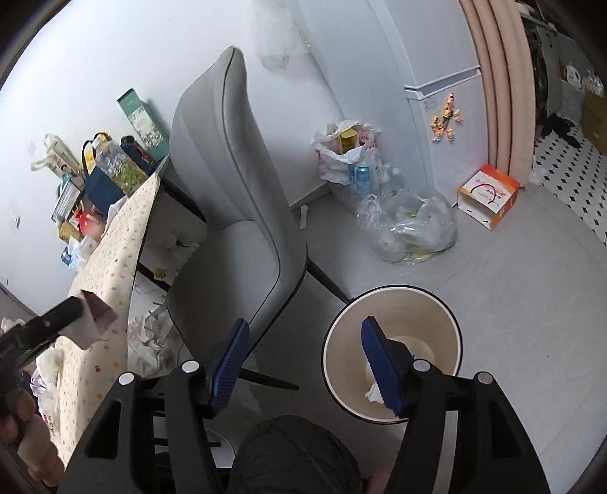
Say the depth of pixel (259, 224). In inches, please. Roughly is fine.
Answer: Depth: 17 in.
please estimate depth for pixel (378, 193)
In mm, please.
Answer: I'd say 824 mm.
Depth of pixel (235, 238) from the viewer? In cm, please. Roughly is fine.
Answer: Estimated at 67 cm.
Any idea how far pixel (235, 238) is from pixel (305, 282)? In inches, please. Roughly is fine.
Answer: It comes to 17 in.
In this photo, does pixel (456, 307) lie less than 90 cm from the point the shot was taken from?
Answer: yes
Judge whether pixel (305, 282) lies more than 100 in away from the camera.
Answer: no
